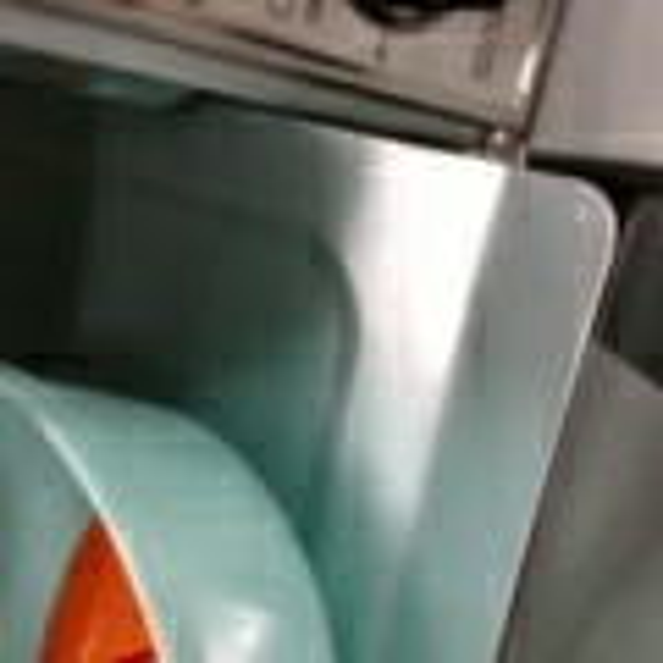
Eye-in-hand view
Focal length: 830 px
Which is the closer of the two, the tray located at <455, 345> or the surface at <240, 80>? Closer: the surface at <240, 80>
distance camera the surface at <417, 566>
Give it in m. That's 0.224 m.
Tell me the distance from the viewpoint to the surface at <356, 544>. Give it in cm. 23.0 cm.
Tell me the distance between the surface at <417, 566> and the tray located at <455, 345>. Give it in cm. Approximately 6.1 cm.
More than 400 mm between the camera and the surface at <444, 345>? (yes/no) no
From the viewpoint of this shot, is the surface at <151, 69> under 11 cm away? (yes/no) no
